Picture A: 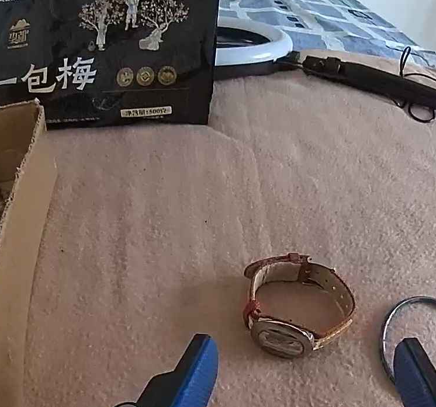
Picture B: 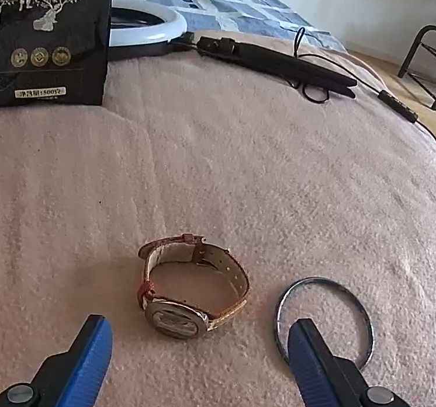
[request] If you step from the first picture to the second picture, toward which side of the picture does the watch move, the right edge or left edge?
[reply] Left edge
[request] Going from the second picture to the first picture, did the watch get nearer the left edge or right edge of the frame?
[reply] Right edge
